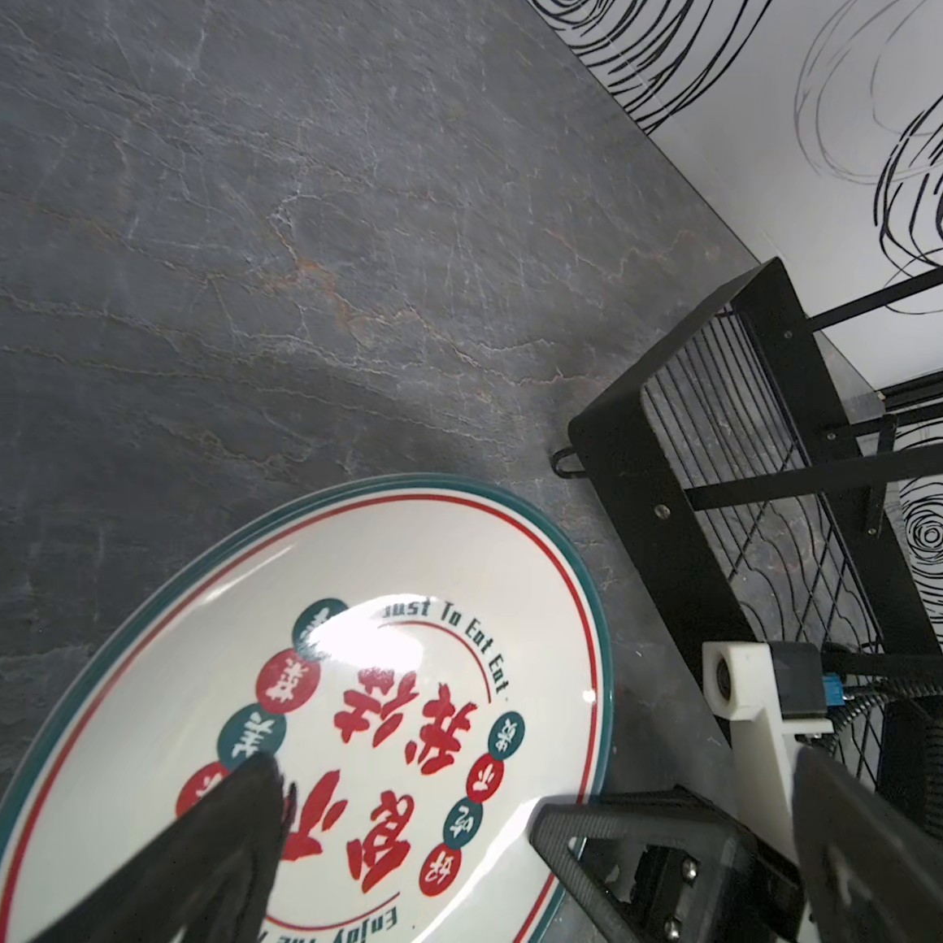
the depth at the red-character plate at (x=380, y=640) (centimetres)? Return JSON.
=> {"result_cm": 18.5}
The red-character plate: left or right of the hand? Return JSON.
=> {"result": "left"}
